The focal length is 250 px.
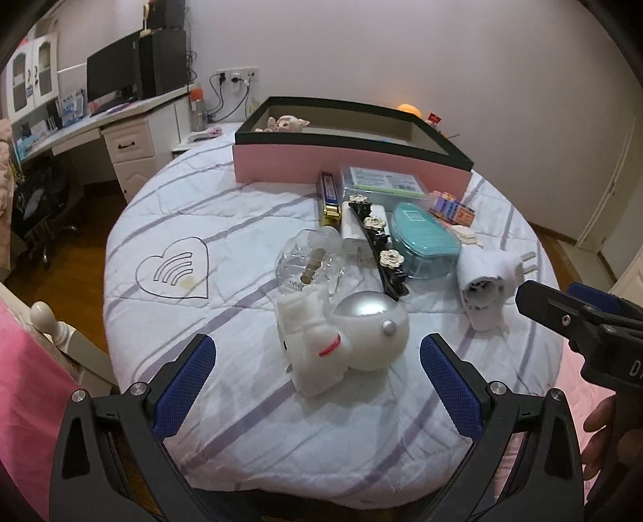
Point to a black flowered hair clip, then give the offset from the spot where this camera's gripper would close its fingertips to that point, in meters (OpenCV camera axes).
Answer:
[377,244], offset (0.043, -0.049, 0.036)

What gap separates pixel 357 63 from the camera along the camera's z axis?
0.98 meters

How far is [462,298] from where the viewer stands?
0.16 m

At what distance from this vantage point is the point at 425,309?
0.16 meters

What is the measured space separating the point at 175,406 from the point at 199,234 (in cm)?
15.4

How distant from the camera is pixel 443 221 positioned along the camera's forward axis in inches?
8.39

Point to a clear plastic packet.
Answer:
(379, 180)

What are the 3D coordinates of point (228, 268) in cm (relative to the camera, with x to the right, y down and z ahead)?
(-6.3, 0.3, 17.0)

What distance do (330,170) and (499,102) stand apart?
164.8 centimetres

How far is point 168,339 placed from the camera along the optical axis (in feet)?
0.42

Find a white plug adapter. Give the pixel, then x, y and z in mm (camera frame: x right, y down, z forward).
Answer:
(486, 278), at (109, 9, 132)

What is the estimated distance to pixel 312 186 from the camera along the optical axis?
25.8 cm

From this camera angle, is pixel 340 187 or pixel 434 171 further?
pixel 434 171

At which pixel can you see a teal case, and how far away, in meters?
(424,241), 0.169 meters

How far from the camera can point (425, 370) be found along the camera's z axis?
0.324ft

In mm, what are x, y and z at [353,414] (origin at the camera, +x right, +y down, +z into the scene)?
(19, 78, 112)

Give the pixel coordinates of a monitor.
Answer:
[117,80]

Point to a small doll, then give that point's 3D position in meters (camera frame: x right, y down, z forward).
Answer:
[285, 121], at (-0.041, -0.192, 0.293)

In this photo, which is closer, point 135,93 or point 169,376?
point 169,376

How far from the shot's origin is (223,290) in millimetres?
157

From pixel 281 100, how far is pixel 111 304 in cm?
41.5

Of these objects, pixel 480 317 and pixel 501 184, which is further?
pixel 501 184

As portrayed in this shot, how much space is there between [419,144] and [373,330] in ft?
1.30
